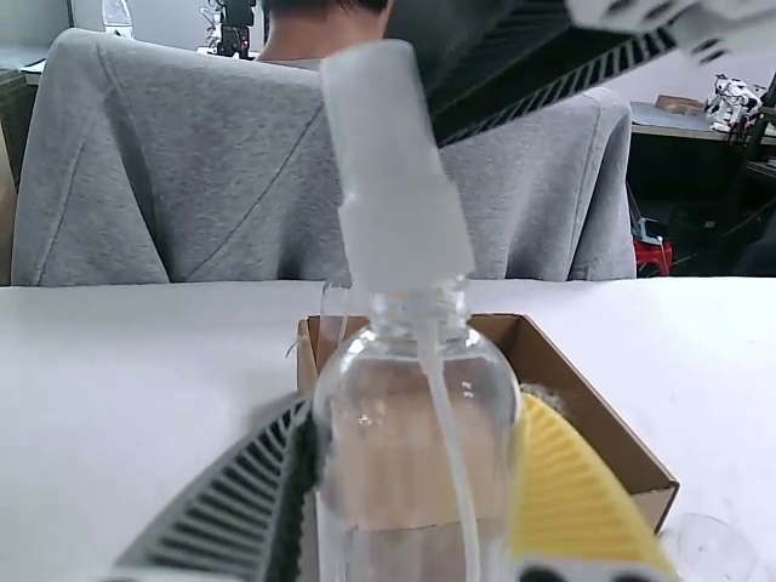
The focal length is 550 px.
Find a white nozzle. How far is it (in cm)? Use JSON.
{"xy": [405, 235], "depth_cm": 9.7}
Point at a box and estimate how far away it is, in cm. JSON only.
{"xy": [513, 327], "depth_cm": 39.9}
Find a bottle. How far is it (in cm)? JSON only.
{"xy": [416, 403], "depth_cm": 10.1}
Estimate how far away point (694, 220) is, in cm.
194.7
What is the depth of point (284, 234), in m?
0.520
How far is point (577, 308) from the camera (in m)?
0.539
